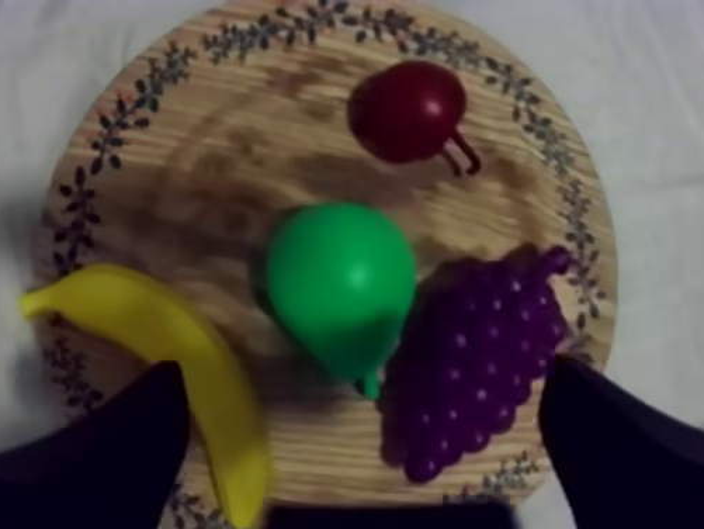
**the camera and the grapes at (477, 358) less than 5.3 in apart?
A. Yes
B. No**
B

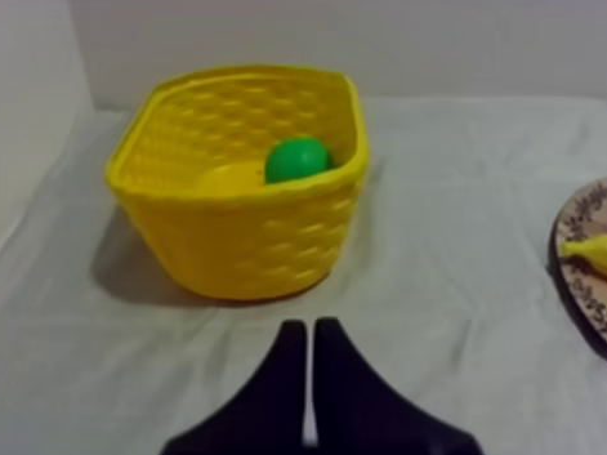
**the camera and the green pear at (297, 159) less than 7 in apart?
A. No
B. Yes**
A

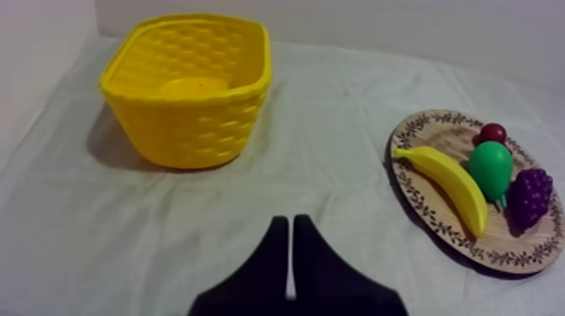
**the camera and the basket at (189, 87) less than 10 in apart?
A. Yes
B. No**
B

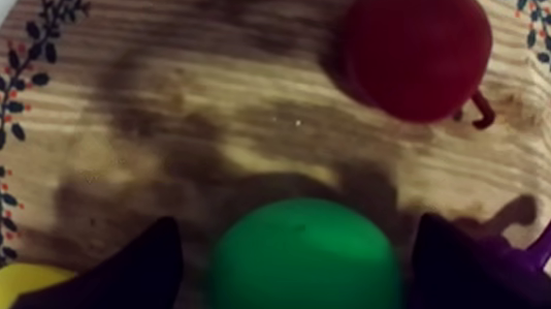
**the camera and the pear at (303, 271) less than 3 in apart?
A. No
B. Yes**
A

